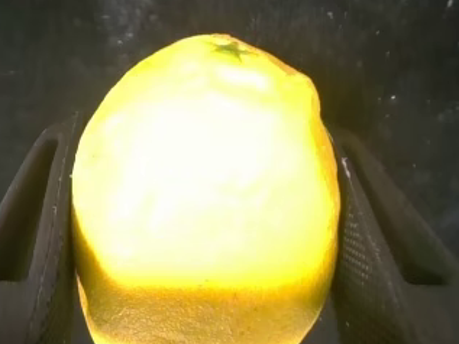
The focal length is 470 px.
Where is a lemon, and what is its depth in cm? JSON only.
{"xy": [207, 197], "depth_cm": 9.3}
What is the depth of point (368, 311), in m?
0.092
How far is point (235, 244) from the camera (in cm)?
9.5
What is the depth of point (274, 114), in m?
0.095
